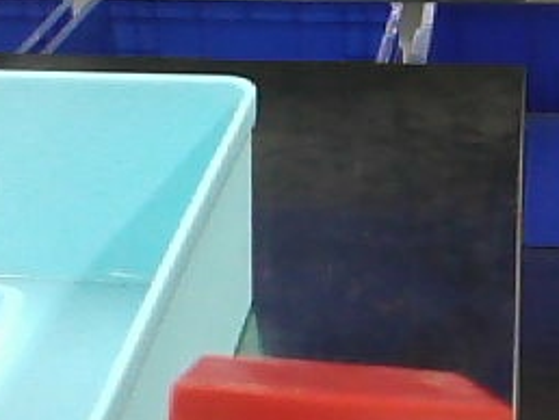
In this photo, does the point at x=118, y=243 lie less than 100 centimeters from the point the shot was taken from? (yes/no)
yes
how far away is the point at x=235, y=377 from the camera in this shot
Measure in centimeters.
Looks like 10.4 centimeters.
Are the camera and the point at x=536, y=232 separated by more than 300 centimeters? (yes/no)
no
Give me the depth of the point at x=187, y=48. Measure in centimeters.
Depth: 131.7 centimeters.
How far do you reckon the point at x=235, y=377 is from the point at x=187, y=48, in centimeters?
It's about 123.6 centimeters.
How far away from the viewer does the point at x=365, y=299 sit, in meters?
Maybe 0.458 meters.
